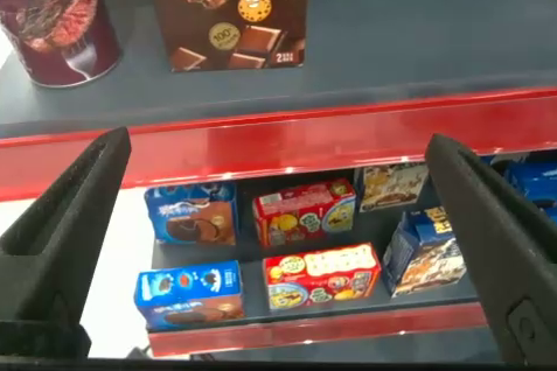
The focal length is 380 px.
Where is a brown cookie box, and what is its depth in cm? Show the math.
Position in the image: (230, 1)
Opposite edges: (158, 11), (305, 11)
Apparent size = 305 - 158 = 147 px
True size ≈ 8.3 cm
Distance = focal length × true size / apparent size = 380 × 8.3 / 147 = 21.5 cm
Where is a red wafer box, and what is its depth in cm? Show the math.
Position in the image: (313, 278)
Opposite edges: (267, 285), (380, 268)
Apparent size = √((380 - 267)² + (285 - 268)²) = 114 px
True size ≈ 14.1 cm
Distance = focal length × true size / apparent size = 380 × 14.1 / 114 = 47.0 cm
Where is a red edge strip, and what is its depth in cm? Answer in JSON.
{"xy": [461, 316], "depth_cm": 52.9}
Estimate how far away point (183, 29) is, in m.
0.223
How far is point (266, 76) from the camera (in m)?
0.240
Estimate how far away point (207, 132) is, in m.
0.225
